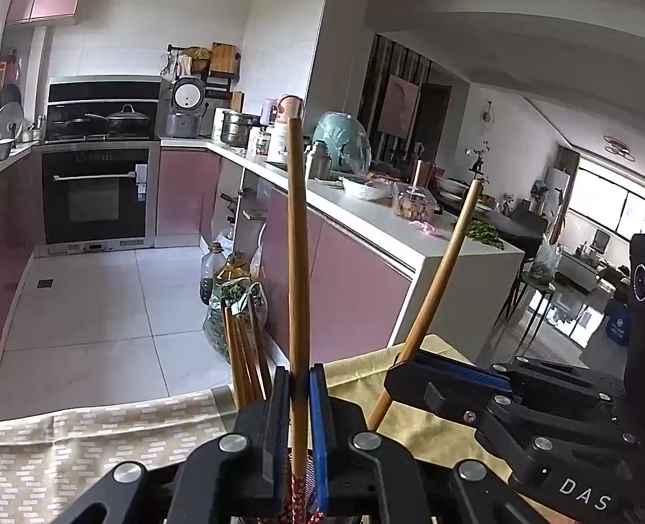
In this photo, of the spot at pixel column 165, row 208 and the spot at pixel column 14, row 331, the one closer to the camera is the spot at pixel column 14, row 331.
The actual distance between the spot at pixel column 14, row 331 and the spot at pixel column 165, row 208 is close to 1.3 metres.
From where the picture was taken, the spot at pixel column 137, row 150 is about 1.9 metres away.
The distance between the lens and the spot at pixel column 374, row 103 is 3.4 metres.
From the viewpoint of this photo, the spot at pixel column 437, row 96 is 3.9 metres away.
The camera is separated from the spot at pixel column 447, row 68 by 3.8 metres.
